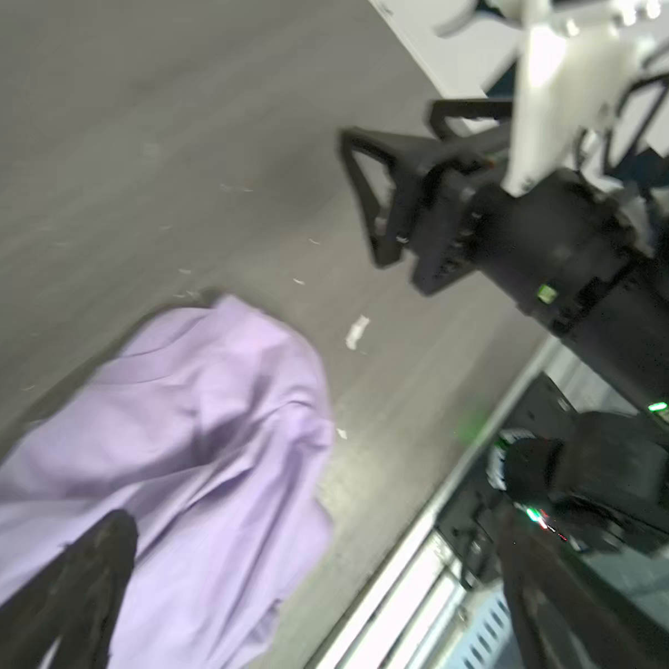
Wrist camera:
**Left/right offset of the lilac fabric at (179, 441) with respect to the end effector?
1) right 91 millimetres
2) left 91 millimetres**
2

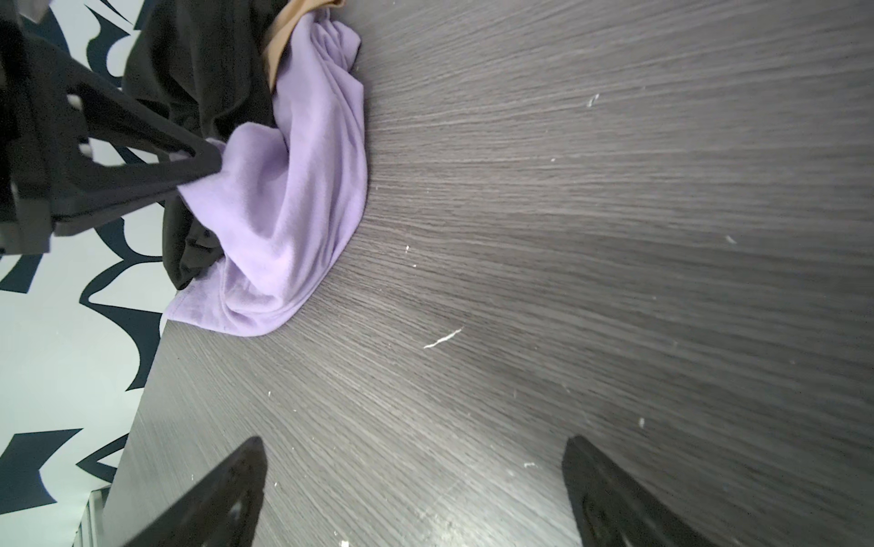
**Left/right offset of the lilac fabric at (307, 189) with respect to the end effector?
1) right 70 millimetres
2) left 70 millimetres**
2

